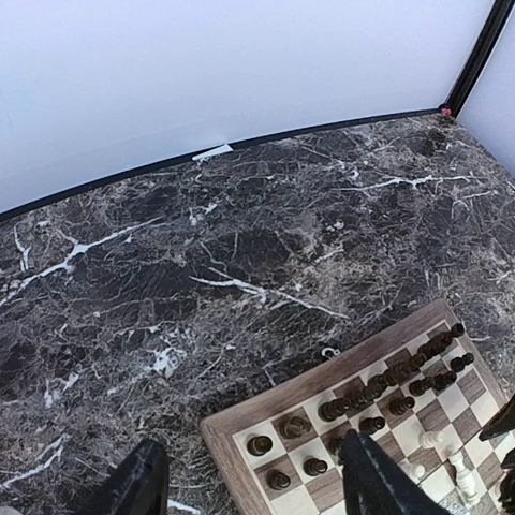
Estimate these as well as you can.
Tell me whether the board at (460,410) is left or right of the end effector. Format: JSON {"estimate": "right"}
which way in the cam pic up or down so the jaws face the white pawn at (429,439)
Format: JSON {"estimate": "down"}
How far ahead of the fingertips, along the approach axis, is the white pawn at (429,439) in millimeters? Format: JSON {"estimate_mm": 124}
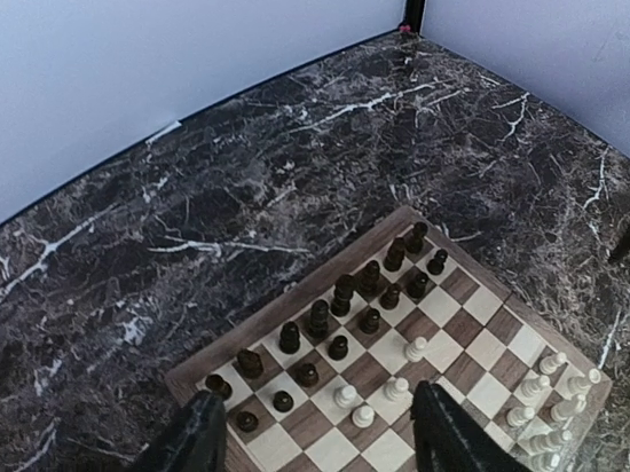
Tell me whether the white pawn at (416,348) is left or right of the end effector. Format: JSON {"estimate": "right"}
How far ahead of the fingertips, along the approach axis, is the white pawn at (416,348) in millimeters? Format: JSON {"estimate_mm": 148}
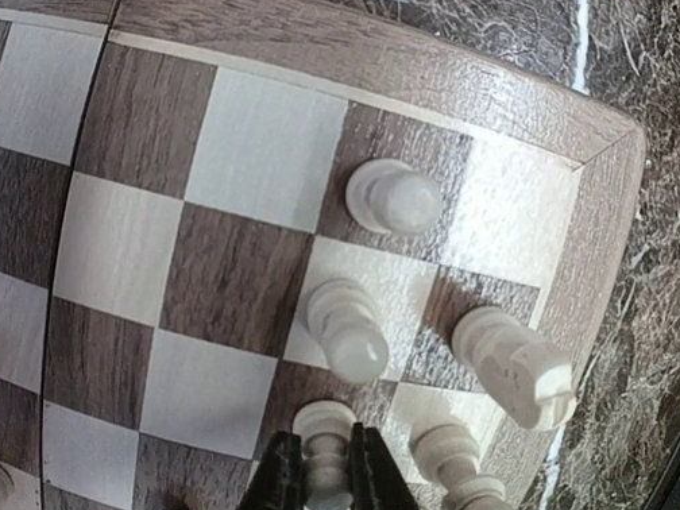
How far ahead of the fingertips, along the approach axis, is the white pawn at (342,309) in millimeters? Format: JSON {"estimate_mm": 11}
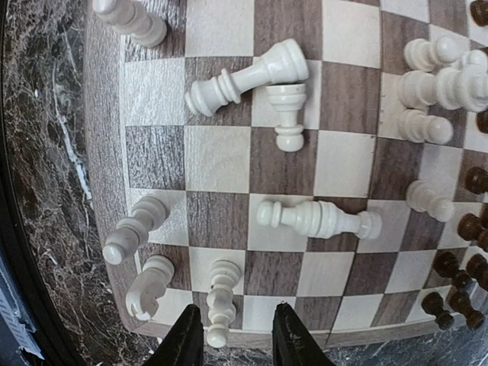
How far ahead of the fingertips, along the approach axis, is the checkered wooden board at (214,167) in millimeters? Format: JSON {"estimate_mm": 48}
